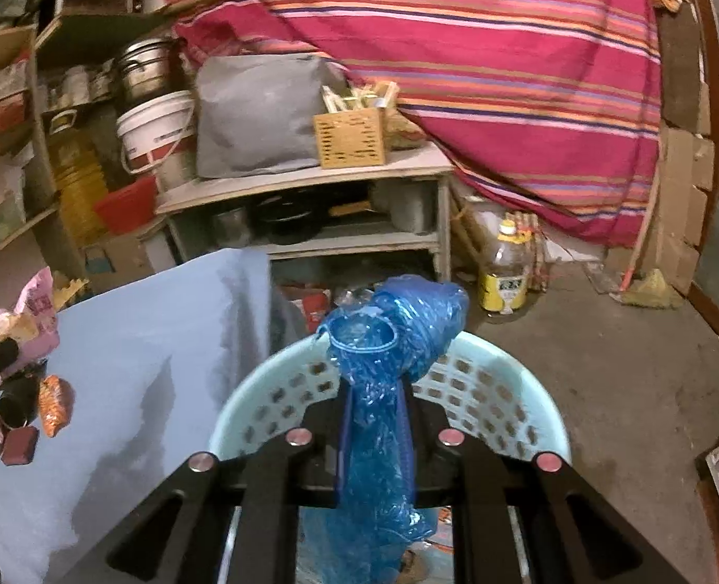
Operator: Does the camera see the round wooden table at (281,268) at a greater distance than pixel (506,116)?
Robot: I can't see the round wooden table here.
Operator: At what distance from the camera does pixel (474,83) appear? Round it. Reply in plain English.
Robot: The camera is separated from pixel (474,83) by 79 cm.
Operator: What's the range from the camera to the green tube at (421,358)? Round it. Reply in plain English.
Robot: I can't see the green tube here.
Operator: How distant is pixel (349,279) from pixel (632,328)? Round it. Reply in plain English.
Robot: As the crow flies, pixel (632,328) to pixel (349,279) is 105 cm.
Operator: How far is the basket at (502,383) from me, looking through this camera? Round it. Reply in plain English.
Robot: In camera coordinates, the basket at (502,383) has a depth of 24 cm.
